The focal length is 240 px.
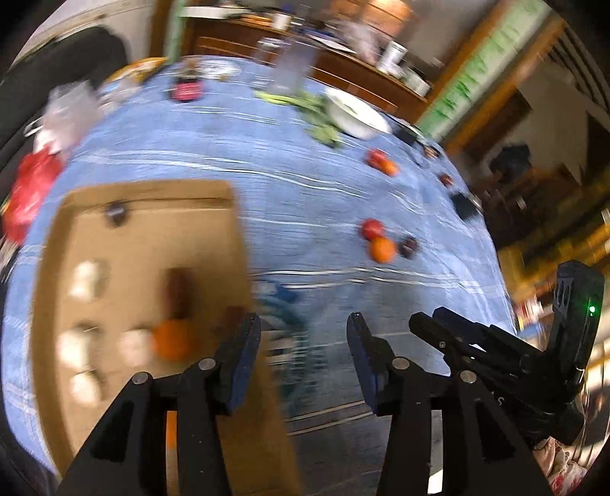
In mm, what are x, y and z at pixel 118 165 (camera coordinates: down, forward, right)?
(-117, 213, -237)

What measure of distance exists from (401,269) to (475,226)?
370 millimetres

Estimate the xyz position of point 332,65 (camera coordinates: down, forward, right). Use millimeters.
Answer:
(-778, 712, 114)

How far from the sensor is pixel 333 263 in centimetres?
27.0

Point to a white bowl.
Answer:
(356, 114)

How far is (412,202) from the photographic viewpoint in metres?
0.399

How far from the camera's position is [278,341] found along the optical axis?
20.4 cm

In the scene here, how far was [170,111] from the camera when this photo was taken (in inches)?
11.50

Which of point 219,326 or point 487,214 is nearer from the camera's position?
point 219,326

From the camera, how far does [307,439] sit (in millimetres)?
166

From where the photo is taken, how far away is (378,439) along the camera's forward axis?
0.184 metres

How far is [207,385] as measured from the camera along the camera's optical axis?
0.068 meters

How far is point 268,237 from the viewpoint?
253 mm

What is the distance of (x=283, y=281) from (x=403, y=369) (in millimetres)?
175

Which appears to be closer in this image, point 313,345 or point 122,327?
point 122,327

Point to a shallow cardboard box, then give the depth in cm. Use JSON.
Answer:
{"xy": [213, 198], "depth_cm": 23.2}

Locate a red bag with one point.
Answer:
[28, 194]

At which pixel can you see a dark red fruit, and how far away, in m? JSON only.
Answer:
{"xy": [179, 291], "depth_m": 0.169}

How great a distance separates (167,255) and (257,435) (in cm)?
18.2

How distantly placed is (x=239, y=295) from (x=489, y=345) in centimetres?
23.4
